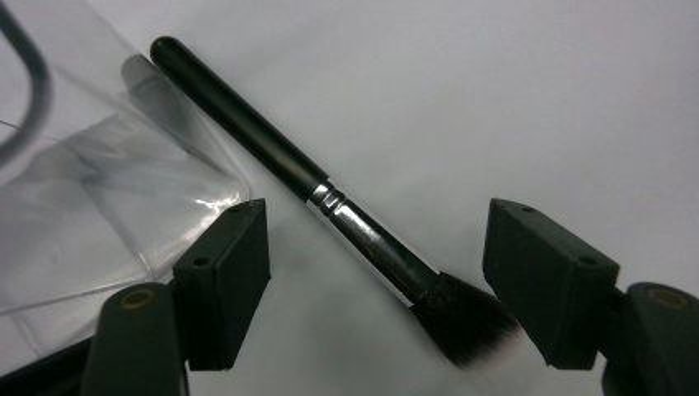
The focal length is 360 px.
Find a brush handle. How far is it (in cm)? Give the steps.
Location: (409, 276)
Edges: (160, 38), (425, 292)
Apparent size = sqrt((425 - 160)**2 + (292 - 38)**2) = 367 px
Real size ~ 12.2 cm
Distance = focal length * real size / apparent size = 360 * 12.2 / 367 = 12.0 cm
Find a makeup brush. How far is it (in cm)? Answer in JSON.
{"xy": [464, 317], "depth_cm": 10.7}
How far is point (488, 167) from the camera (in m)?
0.13
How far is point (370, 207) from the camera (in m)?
0.12
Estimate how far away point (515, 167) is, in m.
0.13
